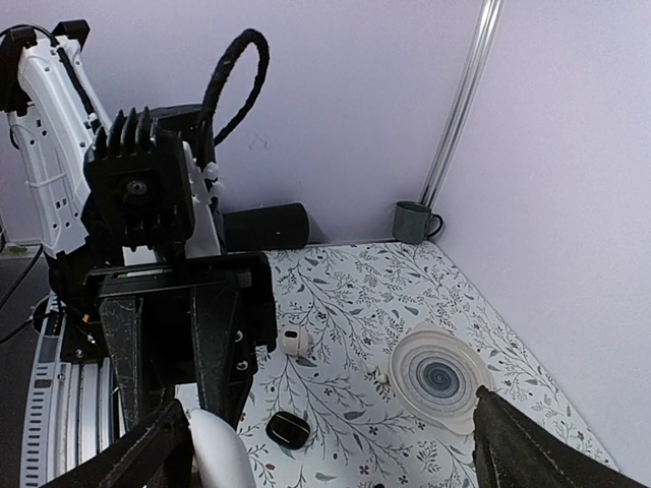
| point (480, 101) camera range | 0.699 m. |
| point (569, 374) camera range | 0.521 m. |
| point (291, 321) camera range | 0.568 m. |
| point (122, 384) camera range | 0.108 m. |
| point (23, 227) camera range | 0.523 m. |
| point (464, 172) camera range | 0.774 m. |
